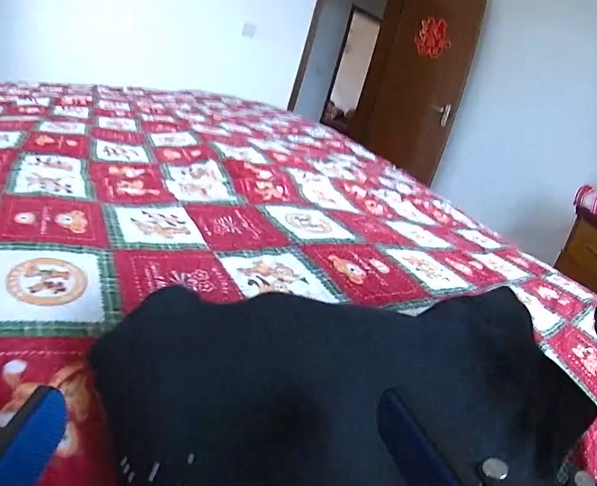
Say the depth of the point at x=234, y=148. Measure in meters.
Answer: 0.661 m
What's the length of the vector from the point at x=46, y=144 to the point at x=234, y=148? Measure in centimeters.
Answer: 32.8 cm
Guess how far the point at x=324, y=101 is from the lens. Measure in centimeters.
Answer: 454.6 cm
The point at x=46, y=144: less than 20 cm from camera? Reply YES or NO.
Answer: NO
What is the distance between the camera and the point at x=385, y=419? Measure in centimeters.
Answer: 10.4 cm
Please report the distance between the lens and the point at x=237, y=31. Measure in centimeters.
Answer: 219.9 cm
